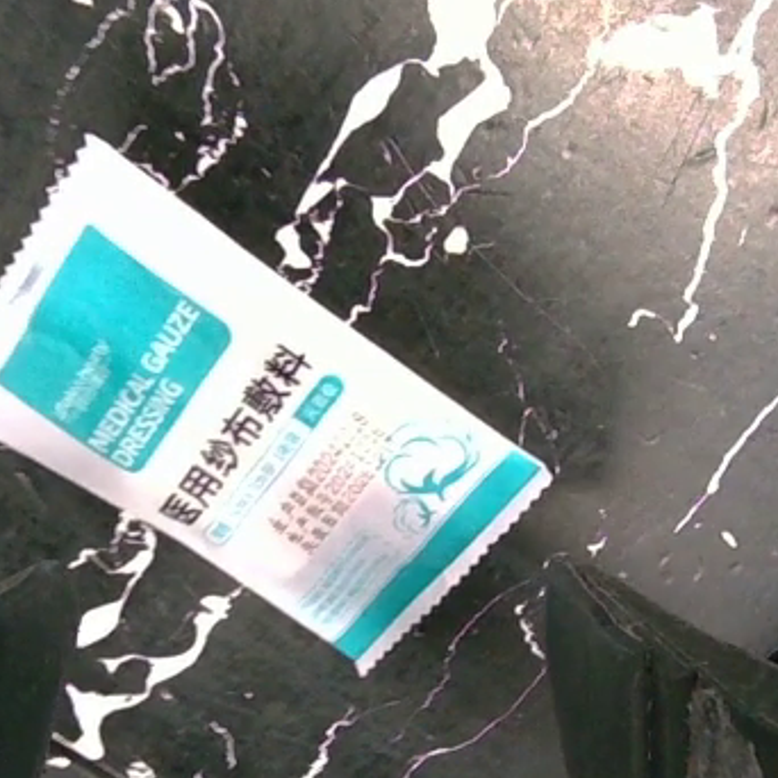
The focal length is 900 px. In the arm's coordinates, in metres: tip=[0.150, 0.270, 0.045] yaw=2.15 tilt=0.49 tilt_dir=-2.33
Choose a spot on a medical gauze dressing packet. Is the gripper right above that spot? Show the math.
Medical gauze dressing packet: pixel (139, 356)
Where the gripper would land: (328, 507)
Offset right in the picture ≈ -0.034 m
Offset up in the picture ≈ 0.030 m
Picture right, in the arm's axes = (cos(yaw), sin(yaw)) = (cos(2.15), sin(2.15)) = (-0.547, 0.837)
Picture up, in the arm's axes = (-sin(yaw), cos(yaw)) = (-0.837, -0.547)
Move = offset right · picture right + offset up · picture up = -0.034 · (-0.547, 0.837) + 0.030 · (-0.837, -0.547) = (-0.007, -0.045) m
New position = tip + move = (0.150, 0.270) + (-0.007, -0.045) = (0.143, 0.225) m
Distance to move = √((-0.007)² + (-0.045)²) = 0.046 m
Lined up (within 0.02 m)? 0.046 ≥ 0.02, so no
